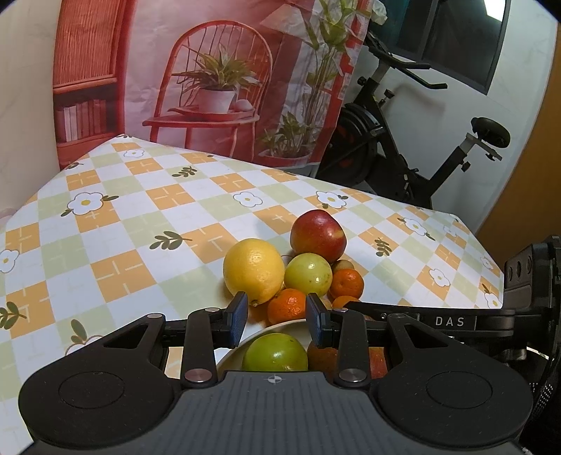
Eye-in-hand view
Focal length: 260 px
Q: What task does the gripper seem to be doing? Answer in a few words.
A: Picking up or placing fruit
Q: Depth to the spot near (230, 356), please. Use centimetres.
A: 16.6
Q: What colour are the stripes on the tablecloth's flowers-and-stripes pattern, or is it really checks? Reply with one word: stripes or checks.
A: Checks
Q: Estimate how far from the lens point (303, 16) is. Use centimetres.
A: 71.9
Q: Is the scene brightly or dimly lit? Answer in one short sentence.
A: The scene is brightly lit.
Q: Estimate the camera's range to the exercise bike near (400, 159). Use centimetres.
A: 101.4
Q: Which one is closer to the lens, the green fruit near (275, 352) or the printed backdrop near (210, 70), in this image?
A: green fruit
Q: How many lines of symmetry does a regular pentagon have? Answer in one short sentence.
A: A regular pentagon has five lines of symmetry.
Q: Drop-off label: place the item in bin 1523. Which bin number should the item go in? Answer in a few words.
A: Bin 1523
